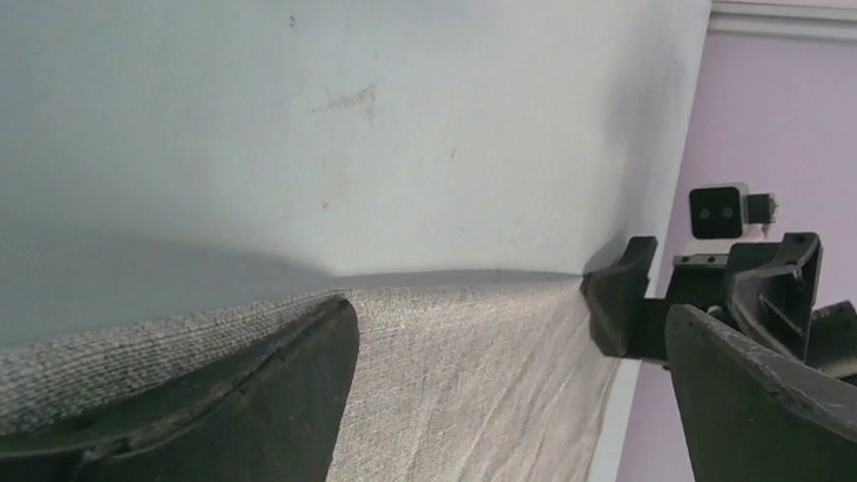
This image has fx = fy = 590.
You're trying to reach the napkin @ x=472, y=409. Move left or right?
left
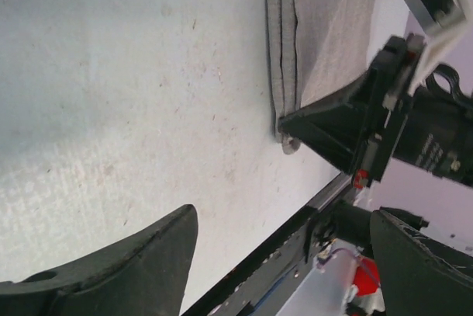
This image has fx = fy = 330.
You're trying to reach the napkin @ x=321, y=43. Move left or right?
right
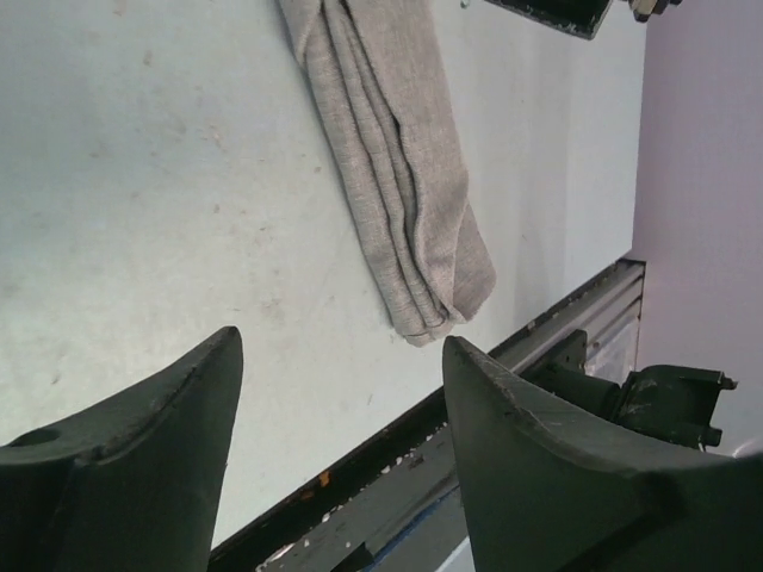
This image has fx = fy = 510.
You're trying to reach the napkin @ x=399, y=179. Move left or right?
right
